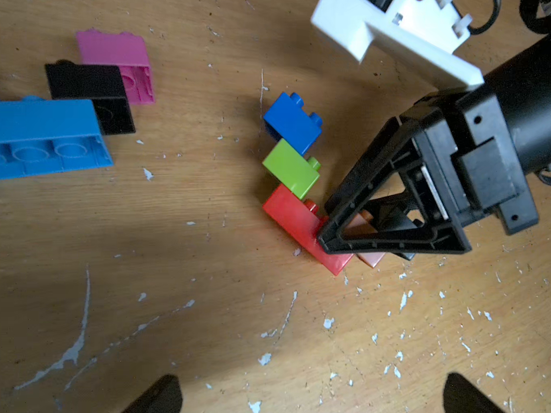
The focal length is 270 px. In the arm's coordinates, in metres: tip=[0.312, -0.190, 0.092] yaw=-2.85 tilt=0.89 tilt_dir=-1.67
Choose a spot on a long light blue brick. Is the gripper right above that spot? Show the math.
Long light blue brick: pixel (7, 139)
Where the gripper would land: (247, 362)
Gap right in the picture ~ -0.122 m
Gap up in the picture ~ 0.093 m
Picture right, in the arm's axes = (cos(yaw), sin(yaw)) = (cos(-2.85), sin(-2.85)) = (-0.958, -0.287)
Picture up, in the arm's axes = (-sin(yaw), cos(yaw)) = (0.287, -0.958)
Move = gap right * picture right + gap up * picture up = -0.122 * (-0.958, -0.287) + 0.093 * (0.287, -0.958) = (0.144, -0.054) m
Goal = tip + move = (0.312, -0.190) + (0.144, -0.054) = (0.456, -0.244) m
Distance to move = sqrt(0.144**2 + (-0.054)**2) = 0.154 m
Lined up (within 0.02 m)? 0.154 >= 0.02, so no
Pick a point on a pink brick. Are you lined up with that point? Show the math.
Pink brick: pixel (119, 60)
Where the gripper would land: (247, 362)
Gap right in the picture ~ -0.091 m
Gap up in the picture ~ 0.150 m
Picture right, in the arm's axes = (cos(yaw), sin(yaw)) = (cos(-2.85), sin(-2.85)) = (-0.958, -0.287)
Picture up, in the arm's axes = (-sin(yaw), cos(yaw)) = (0.287, -0.958)
Move = gap right * picture right + gap up * picture up = -0.091 * (-0.958, -0.287) + 0.150 * (0.287, -0.958) = (0.130, -0.118) m
Goal = tip + move = (0.312, -0.190) + (0.130, -0.118) = (0.442, -0.308) m
Distance to move = sqrt(0.130**2 + (-0.118)**2) = 0.176 m
Lined up (within 0.02 m)? 0.176 >= 0.02, so no
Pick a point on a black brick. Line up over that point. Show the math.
Black brick: pixel (90, 94)
Where the gripper would land: (247, 362)
Gap right in the picture ~ -0.099 m
Gap up in the picture ~ 0.126 m
Picture right, in the arm's axes = (cos(yaw), sin(yaw)) = (cos(-2.85), sin(-2.85)) = (-0.958, -0.287)
Picture up, in the arm's axes = (-sin(yaw), cos(yaw)) = (0.287, -0.958)
Move = gap right * picture right + gap up * picture up = -0.099 * (-0.958, -0.287) + 0.126 * (0.287, -0.958) = (0.131, -0.092) m
Goal = tip + move = (0.312, -0.190) + (0.131, -0.092) = (0.443, -0.282) m
Distance to move = sqrt(0.131**2 + (-0.092)**2) = 0.160 m
Lined up already (within 0.02 m)? 0.160 >= 0.02, so no
